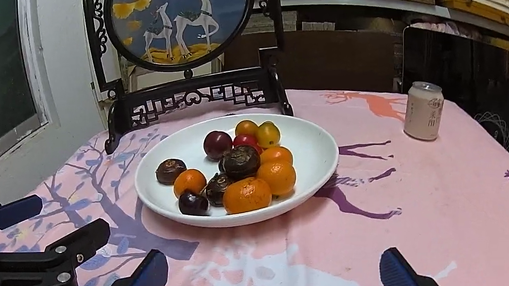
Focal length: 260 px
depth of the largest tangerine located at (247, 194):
22.5 centimetres.
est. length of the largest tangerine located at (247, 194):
4.5 centimetres.
